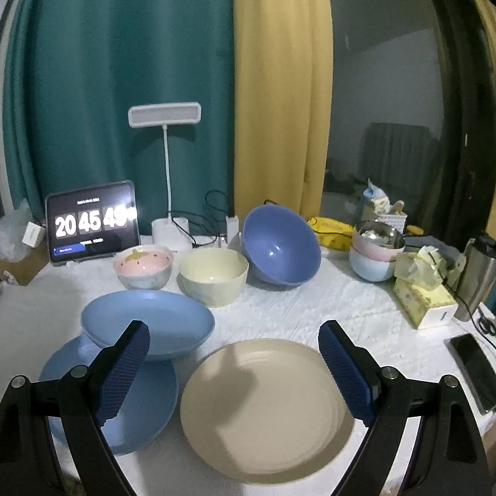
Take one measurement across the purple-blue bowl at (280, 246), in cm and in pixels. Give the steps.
Physical span ≈ 16.7 cm
Edges: (263, 205), (297, 286)
Span in the image = √((297 - 263)² + (286 - 205)²) = 88 px
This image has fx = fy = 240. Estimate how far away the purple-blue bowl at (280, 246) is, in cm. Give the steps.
Depth = focal length × physical span / span in the image = 240 × 16.7 / 88 = 45.5 cm
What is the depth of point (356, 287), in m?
0.439
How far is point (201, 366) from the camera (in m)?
0.268
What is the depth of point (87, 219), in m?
0.515
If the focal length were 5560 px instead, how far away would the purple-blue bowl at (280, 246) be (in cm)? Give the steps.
Depth = focal length × physical span / span in the image = 5560 × 16.7 / 88 = 1055.1 cm
